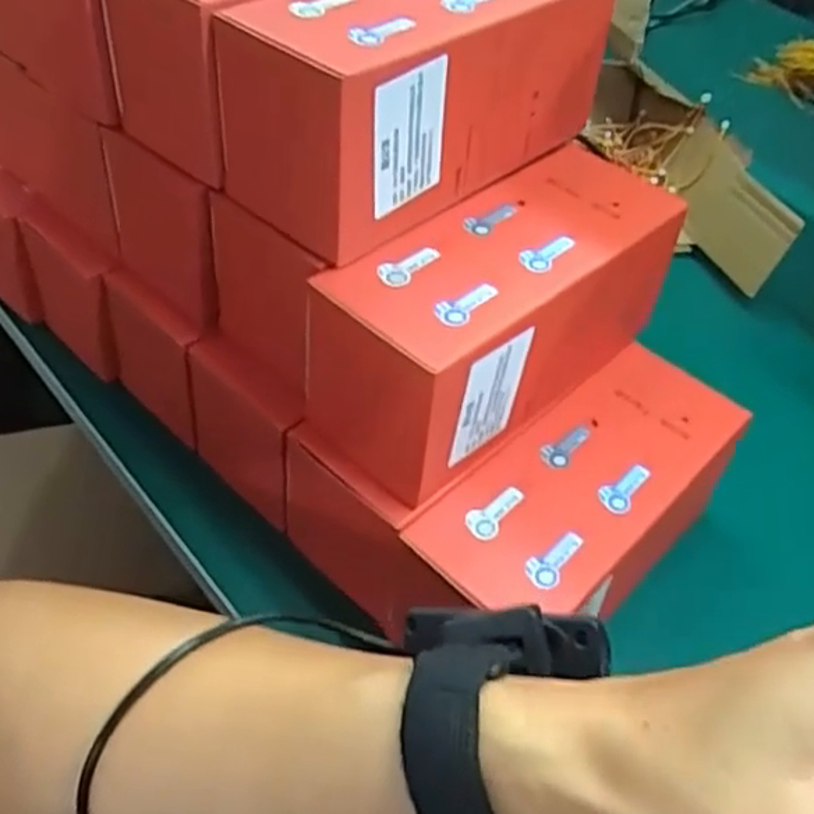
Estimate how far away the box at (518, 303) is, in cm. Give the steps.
Endpoints: (323, 445), (660, 187)
True size ~ 20.5 cm
Size in the image = sqrt((660 - 323)**2 + (445 - 187)**2) = 424 px
Focal length ~ 850 px
Distance from the camera = focal length * true size / size in the image = 850 * 20.5 / 424 = 41.1 cm
